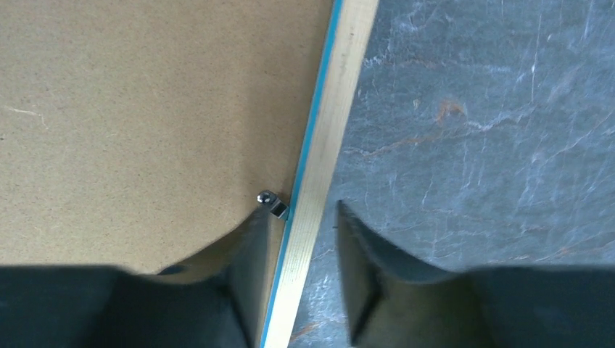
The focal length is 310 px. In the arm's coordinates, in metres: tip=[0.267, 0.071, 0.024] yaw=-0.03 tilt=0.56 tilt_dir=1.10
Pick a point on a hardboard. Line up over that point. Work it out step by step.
Hardboard: pixel (157, 90)
Going straight down, the gripper lands at: (298, 202)
Error right in the image ≈ -0.056 m
Error up in the image ≈ 0.057 m
Image right, in the arm's axes = (cos(yaw), sin(yaw)) = (cos(-0.03), sin(-0.03)) = (1.000, -0.030)
Image up, in the arm's axes = (-sin(yaw), cos(yaw)) = (0.030, 1.000)
Move = error right · image right + error up · image up = -0.056 · (1.000, -0.030) + 0.057 · (0.030, 1.000) = (-0.054, 0.059) m
Goal = tip + move = (0.267, 0.071) + (-0.054, 0.059) = (0.213, 0.130) m
Length of the move = √((-0.054)² + 0.059²) = 0.080 m
Lined up before the move (within 0.02 m)? 0.080 ≥ 0.02, so no
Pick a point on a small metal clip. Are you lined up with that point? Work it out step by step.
Small metal clip: pixel (267, 199)
Going straight down, the gripper lands at: (298, 202)
Error right in the image ≈ -0.014 m
Error up in the image ≈ 0.004 m
Image right, in the arm's axes = (cos(yaw), sin(yaw)) = (cos(-0.03), sin(-0.03)) = (1.000, -0.030)
Image up, in the arm's axes = (-sin(yaw), cos(yaw)) = (0.030, 1.000)
Move = error right · image right + error up · image up = -0.014 · (1.000, -0.030) + 0.004 · (0.030, 1.000) = (-0.014, 0.004) m
Goal = tip + move = (0.267, 0.071) + (-0.014, 0.004) = (0.253, 0.075) m
Length of the move = √((-0.014)² + 0.004²) = 0.015 m
Lined up (within 0.02 m)? 0.015 < 0.02, so yes
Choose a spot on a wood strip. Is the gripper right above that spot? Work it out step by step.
Wood strip: pixel (351, 54)
Going straight down, the gripper lands at: (298, 202)
Error right in the image ≈ 0.025 m
Error up in the image ≈ 0.069 m
Image right, in the arm's axes = (cos(yaw), sin(yaw)) = (cos(-0.03), sin(-0.03)) = (1.000, -0.030)
Image up, in the arm's axes = (-sin(yaw), cos(yaw)) = (0.030, 1.000)
Move = error right · image right + error up · image up = 0.025 · (1.000, -0.030) + 0.069 · (0.030, 1.000) = (0.027, 0.068) m
Goal = tip + move = (0.267, 0.071) + (0.027, 0.068) = (0.294, 0.139) m
Length of the move = √(0.027² + 0.068²) = 0.073 m
Lined up (within 0.02 m)? 0.073 ≥ 0.02, so no
